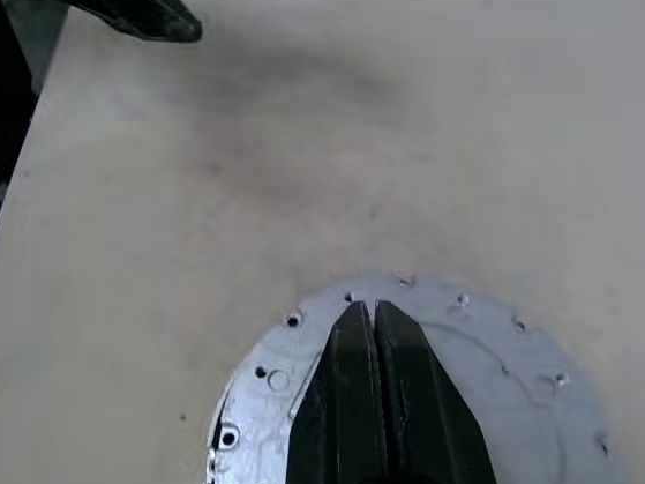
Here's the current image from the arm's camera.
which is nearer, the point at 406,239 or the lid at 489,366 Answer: the lid at 489,366
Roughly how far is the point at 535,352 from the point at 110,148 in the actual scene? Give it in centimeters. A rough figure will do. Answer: 18 centimeters
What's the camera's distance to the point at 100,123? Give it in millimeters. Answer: 203 millimeters
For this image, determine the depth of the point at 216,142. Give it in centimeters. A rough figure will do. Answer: 20 centimeters
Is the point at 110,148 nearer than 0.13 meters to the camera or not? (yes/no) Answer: no
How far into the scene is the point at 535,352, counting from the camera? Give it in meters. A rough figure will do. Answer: 0.10 meters
